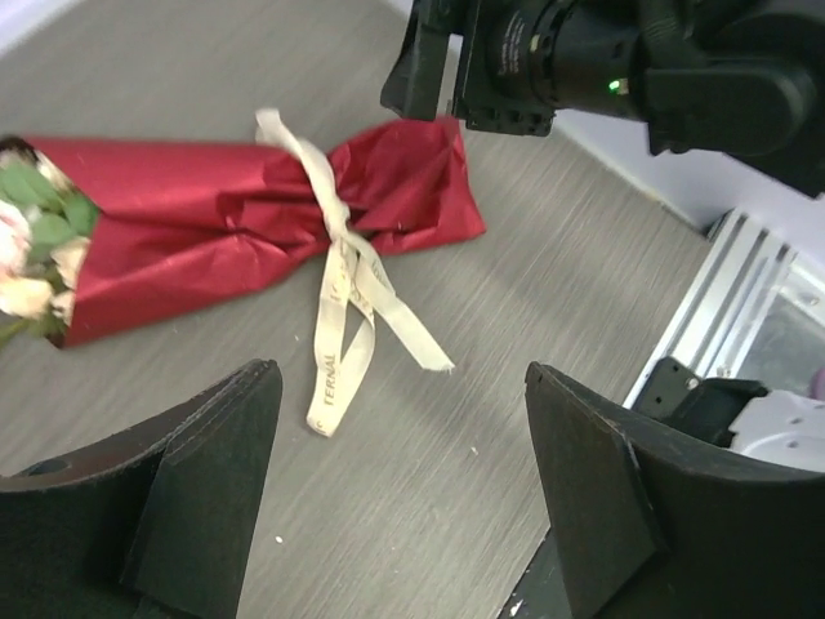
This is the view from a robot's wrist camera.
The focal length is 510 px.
Relative to my gripper, is the ribbon located at 356,280 on the left or the right?
Left.
By how much should the gripper move forward to bring its tips level with the ribbon located at 356,280?
Around 9.5 in.
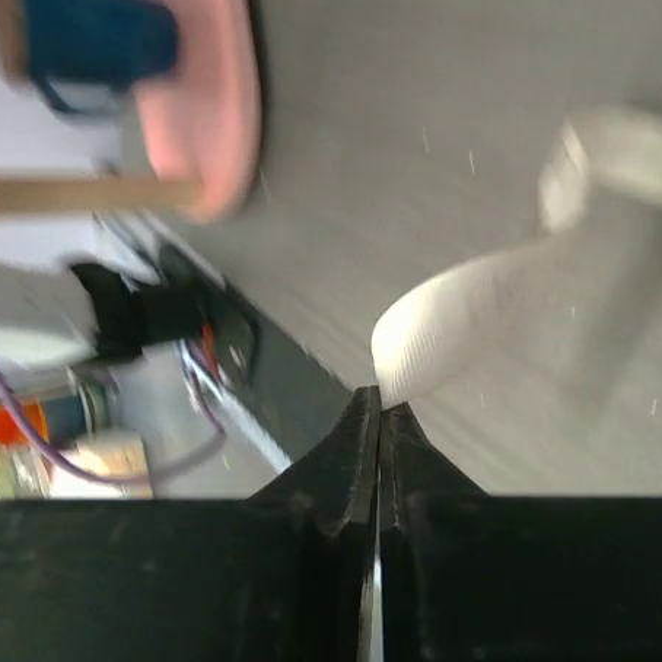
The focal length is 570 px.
Relative to my gripper, is the blue mug located at 91,35 on the left or the right?
Left.
By how much should the gripper move forward to bring its tips level with the blue mug located at 91,35?
Around 12.4 in.
